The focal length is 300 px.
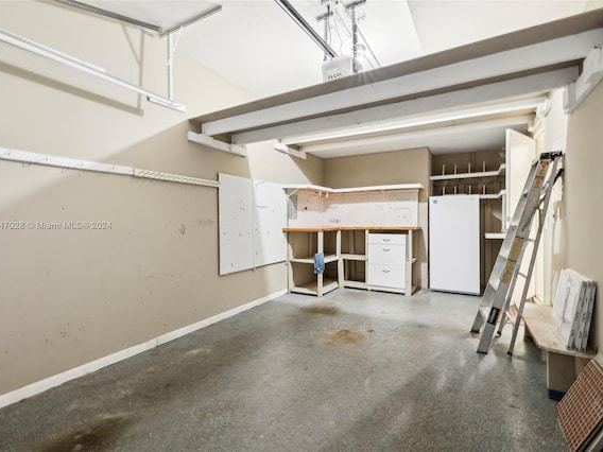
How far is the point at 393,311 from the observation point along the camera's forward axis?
3.75 metres

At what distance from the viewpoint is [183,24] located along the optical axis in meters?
2.70

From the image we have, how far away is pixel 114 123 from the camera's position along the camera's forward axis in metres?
2.58

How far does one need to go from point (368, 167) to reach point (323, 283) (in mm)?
2274

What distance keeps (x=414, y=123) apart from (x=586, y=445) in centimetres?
328

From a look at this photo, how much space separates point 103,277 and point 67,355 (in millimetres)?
605

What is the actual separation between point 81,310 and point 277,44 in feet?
9.37

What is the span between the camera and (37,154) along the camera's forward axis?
2159 mm

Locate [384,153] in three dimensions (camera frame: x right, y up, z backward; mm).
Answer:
(1504, 1302, -5242)

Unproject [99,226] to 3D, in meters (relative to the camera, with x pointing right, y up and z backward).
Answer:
(-1.64, 0.00, -2.49)

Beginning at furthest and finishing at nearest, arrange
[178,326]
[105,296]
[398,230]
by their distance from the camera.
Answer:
[398,230]
[178,326]
[105,296]

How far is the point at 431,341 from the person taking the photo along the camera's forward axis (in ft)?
9.20

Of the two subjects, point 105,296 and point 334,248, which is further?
point 334,248

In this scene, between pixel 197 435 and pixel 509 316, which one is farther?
pixel 509 316

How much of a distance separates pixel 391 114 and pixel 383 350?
2168 mm

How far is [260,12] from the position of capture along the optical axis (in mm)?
2433

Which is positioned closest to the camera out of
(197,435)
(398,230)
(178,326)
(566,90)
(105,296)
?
(197,435)

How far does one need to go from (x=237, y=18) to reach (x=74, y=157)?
67.6 inches

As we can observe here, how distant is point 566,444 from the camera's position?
1449 millimetres

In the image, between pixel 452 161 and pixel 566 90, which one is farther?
pixel 452 161

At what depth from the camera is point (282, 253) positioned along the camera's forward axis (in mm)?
4636

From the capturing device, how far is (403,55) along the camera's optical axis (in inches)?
118

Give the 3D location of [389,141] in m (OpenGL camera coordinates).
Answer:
(1.33, 1.27, -4.40)
